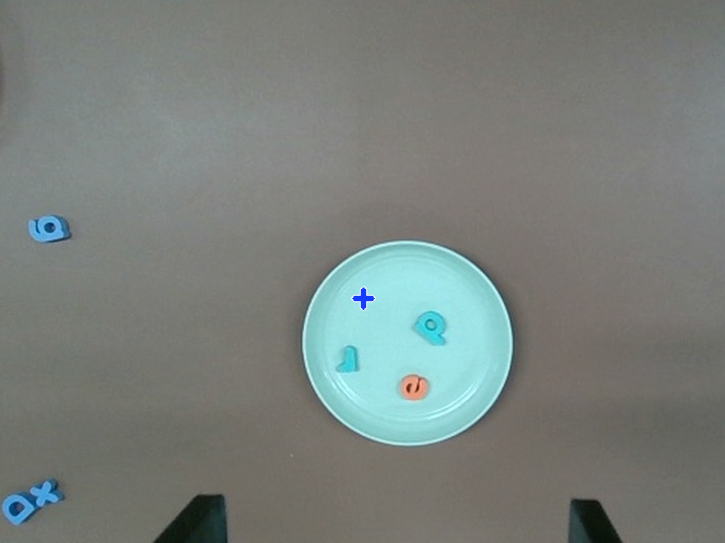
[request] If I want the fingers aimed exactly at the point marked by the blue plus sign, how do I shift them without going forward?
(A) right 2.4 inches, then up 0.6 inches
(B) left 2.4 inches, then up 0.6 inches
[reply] (B) left 2.4 inches, then up 0.6 inches
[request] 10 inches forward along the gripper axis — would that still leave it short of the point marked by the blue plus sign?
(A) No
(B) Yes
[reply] (B) Yes
